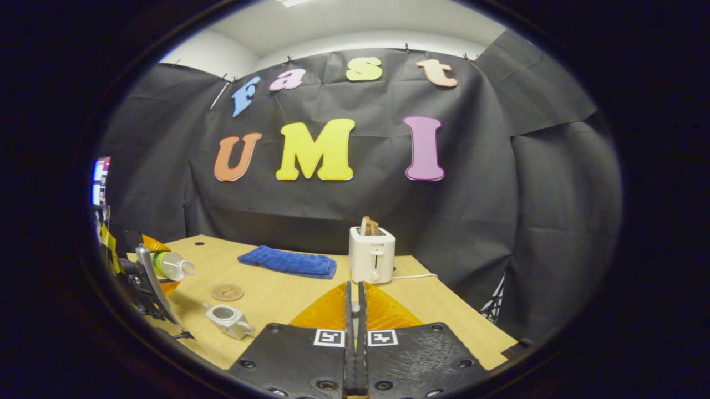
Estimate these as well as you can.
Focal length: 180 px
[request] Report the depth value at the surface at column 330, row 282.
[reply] approx. 47.8 centimeters
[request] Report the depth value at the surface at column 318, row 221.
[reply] approx. 68.8 centimeters
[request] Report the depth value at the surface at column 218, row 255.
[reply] approx. 53.4 centimeters
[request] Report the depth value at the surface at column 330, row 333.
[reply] approx. 6.5 centimeters
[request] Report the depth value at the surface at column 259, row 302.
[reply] approx. 31.7 centimeters
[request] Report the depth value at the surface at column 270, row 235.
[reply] approx. 71.1 centimeters
